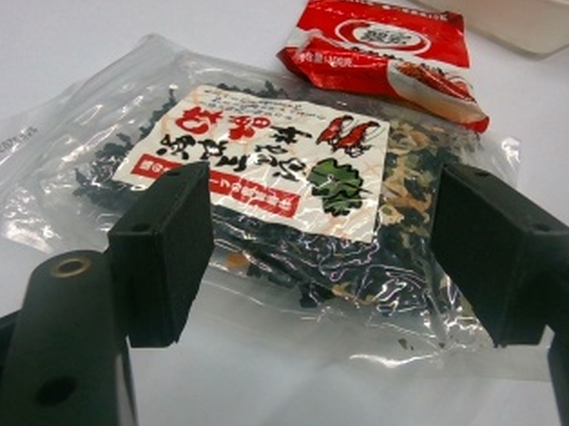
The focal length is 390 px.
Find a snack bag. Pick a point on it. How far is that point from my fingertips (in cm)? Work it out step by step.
Where the fingertips would meet: pixel (316, 191), depth ≈ 10.8 cm
Snack bag: pixel (419, 67), depth ≈ 25.5 cm
Ahead = object depth - fingertip depth = 25.5 - 10.8 = 14.7 cm
Right of the fingertips ≈ 7.4 cm
Down from the fingertips ≈ -8.7 cm
Straight-line distance = √(ahead² + right² + down²) = √(14.7² + 7.4² + (-8.7)²) = 18.6 cm
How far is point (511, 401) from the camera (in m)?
0.152
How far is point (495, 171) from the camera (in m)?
0.240
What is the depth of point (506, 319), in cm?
8.0
